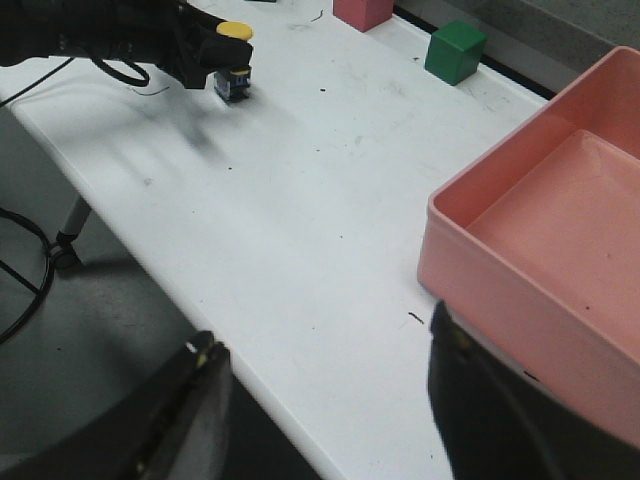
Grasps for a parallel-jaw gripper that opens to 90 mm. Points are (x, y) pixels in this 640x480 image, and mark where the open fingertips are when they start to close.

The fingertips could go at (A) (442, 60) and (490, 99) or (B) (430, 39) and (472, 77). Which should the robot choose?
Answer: B

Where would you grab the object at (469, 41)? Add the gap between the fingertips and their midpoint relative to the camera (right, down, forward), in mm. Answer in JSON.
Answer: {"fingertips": [[420, 44], [474, 78]], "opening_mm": 85, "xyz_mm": [157, -203, 600]}

